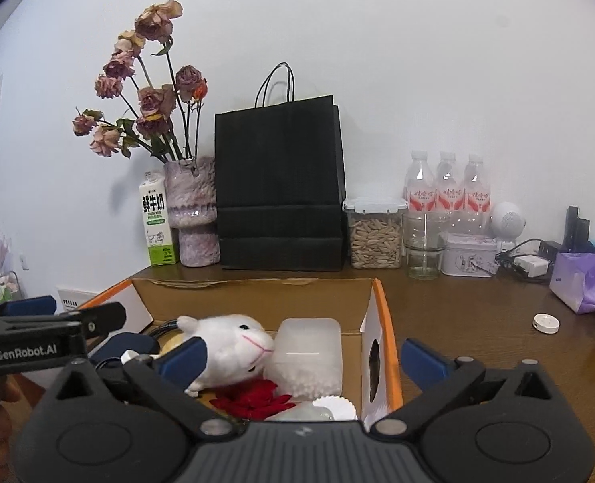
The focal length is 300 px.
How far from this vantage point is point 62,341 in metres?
0.11

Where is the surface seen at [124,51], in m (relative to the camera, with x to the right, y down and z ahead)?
(-0.354, -0.399, 0.441)

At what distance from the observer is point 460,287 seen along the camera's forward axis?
1.437ft

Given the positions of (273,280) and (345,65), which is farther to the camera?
(345,65)

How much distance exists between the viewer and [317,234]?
55.7cm

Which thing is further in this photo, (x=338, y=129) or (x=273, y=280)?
(x=338, y=129)

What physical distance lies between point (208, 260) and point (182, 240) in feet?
0.26

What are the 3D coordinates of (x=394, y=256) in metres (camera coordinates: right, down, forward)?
(0.181, 0.027, 0.541)

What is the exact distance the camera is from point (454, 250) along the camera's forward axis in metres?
0.48

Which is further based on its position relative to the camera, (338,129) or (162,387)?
(338,129)

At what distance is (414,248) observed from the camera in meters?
0.51

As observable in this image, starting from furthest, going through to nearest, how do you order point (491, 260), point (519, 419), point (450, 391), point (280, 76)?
point (280, 76) → point (491, 260) → point (450, 391) → point (519, 419)

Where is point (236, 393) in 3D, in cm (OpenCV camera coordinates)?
(-4.6, 11.0, 19.6)

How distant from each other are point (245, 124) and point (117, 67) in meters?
0.30

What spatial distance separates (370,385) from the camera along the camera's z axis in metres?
0.21

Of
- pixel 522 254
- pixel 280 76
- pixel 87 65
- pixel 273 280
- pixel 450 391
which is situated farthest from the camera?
pixel 87 65

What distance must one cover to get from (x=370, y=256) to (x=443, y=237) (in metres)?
0.14

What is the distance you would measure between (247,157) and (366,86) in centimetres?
29.9

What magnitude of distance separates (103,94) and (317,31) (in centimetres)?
50.4

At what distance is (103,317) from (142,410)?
0.13 m

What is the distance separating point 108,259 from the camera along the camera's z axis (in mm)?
880

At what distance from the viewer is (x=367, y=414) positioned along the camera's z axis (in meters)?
0.19

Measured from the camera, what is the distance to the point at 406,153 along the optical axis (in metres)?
0.59
